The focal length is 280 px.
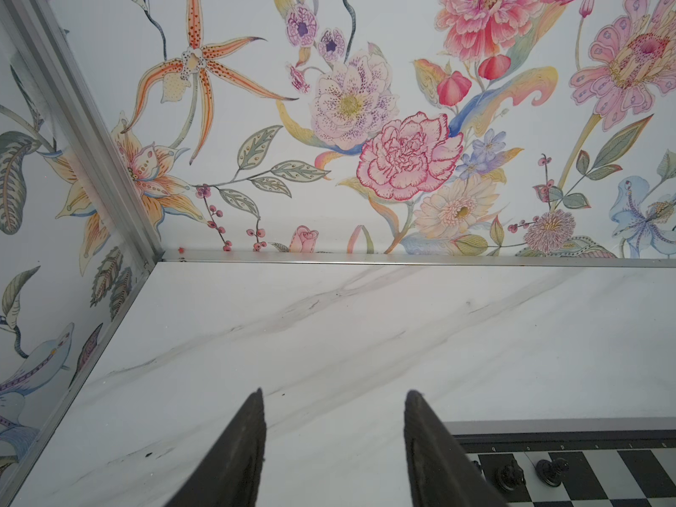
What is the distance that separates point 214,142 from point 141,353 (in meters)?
0.285

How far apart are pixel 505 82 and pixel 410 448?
1.455 feet

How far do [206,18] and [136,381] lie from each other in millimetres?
407

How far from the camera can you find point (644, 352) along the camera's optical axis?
394 mm

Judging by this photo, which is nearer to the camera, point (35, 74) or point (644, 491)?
point (644, 491)

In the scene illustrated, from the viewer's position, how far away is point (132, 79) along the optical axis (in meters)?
0.355

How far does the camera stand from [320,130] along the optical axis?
406 mm

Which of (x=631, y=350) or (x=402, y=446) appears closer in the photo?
(x=402, y=446)

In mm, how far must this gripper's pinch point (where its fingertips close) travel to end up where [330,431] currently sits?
255

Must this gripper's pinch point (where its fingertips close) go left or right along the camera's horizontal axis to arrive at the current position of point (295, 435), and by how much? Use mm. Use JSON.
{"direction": "left", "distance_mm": 45}

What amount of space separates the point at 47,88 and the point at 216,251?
0.294 m

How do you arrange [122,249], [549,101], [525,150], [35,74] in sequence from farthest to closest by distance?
[122,249] > [525,150] > [549,101] > [35,74]

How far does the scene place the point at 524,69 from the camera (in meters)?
0.369

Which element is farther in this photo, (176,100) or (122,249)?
(122,249)

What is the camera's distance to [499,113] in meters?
0.403

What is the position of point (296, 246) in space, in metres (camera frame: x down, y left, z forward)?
(-0.012, 0.077, 0.533)

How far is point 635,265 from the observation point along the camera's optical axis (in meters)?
0.522

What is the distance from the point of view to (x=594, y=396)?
351 mm

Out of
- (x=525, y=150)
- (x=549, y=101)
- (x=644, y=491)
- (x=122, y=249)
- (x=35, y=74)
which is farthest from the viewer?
(x=122, y=249)

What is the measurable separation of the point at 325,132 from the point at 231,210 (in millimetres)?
204

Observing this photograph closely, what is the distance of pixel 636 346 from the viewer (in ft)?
1.314

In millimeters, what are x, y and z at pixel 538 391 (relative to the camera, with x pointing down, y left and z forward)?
(156, -245, 353)

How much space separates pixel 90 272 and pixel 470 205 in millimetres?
602

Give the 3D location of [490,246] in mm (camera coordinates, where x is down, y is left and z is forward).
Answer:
(-13, -290, 545)

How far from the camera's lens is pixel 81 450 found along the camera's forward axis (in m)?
0.293

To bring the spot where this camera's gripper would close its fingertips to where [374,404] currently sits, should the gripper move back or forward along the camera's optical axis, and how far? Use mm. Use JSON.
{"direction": "forward", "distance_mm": 239}

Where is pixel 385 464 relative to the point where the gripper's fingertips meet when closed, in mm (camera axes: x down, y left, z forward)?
(151, -49, 199)
